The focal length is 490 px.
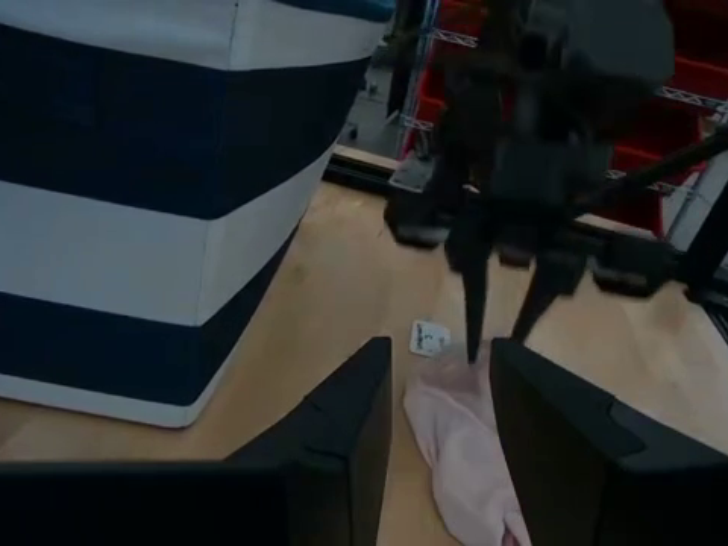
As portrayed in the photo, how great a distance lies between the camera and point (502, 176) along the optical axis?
11.03 inches

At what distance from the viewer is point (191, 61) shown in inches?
7.08

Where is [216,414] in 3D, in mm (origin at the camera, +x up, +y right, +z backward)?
(-92, -96, -325)

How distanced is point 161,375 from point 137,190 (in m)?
0.12

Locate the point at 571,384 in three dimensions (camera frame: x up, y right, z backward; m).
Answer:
(-0.019, 0.035, -0.080)

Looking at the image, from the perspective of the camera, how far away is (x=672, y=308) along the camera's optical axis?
0.57 metres

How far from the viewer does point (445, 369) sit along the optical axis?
0.40 metres

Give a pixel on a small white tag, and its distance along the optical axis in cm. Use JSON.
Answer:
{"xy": [429, 337], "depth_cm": 43.9}

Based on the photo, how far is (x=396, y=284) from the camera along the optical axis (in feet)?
1.67

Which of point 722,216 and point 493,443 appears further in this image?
point 722,216

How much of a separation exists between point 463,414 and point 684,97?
185.6 cm

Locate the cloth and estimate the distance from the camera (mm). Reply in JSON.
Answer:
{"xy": [464, 442], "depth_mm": 339}

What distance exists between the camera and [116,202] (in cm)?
21.5

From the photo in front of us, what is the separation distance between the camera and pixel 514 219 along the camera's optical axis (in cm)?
30.7

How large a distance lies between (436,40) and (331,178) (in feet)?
4.79

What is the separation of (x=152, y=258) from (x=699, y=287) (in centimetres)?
68.1

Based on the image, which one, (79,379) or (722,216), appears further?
(722,216)

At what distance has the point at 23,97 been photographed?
0.19m

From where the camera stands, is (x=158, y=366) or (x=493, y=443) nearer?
(x=158, y=366)
